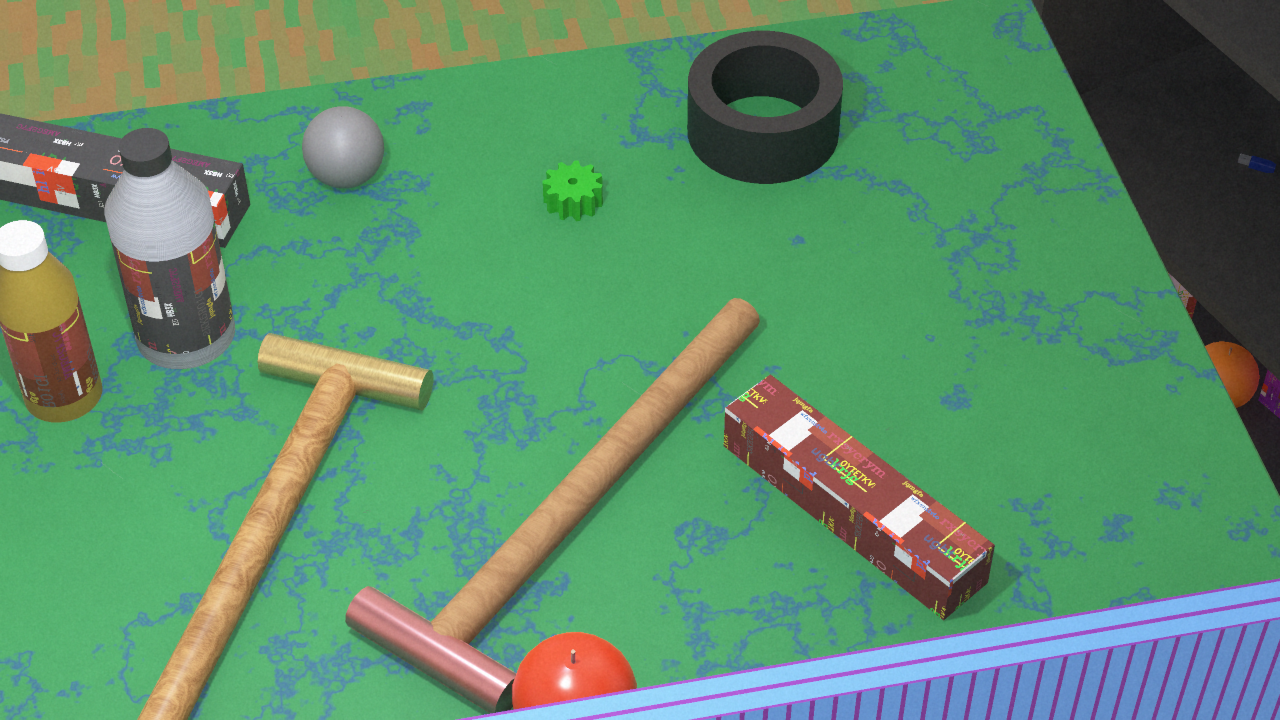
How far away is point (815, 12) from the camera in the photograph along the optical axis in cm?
298.8

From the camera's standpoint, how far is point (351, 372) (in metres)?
1.440

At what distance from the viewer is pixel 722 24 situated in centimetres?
297.2

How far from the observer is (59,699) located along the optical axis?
4.277ft

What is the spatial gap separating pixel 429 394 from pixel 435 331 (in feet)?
0.193

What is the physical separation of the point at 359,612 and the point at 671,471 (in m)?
0.222

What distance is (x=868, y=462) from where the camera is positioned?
1.370m

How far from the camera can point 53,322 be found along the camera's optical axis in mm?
1381

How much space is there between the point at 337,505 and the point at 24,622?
0.198 m

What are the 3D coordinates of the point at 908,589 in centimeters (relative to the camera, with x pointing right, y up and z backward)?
(16.0, -13.7, -135.0)

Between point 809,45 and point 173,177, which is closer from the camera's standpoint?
point 173,177

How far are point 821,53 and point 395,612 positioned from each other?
0.542m

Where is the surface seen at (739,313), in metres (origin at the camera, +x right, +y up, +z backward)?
(0.065, 0.030, -1.471)

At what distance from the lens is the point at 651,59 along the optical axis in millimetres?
1678

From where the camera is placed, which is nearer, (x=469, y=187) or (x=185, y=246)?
(x=185, y=246)

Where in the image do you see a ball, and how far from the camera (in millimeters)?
(343, 147), 1545 millimeters

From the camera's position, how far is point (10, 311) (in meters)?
1.371

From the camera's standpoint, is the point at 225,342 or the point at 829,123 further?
the point at 829,123
